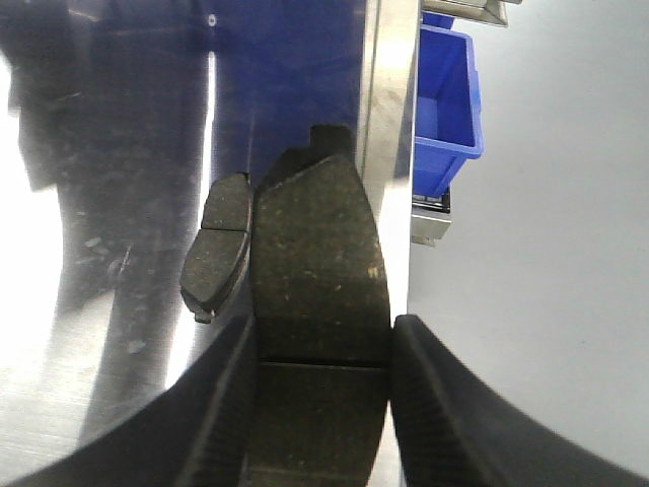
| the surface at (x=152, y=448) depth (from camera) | 2.6 inches |
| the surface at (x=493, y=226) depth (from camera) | 53.2 inches |
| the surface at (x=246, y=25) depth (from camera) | 18.9 inches |
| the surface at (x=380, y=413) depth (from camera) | 4.9 inches |
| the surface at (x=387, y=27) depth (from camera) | 18.8 inches |
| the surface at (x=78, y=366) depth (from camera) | 11.6 inches |
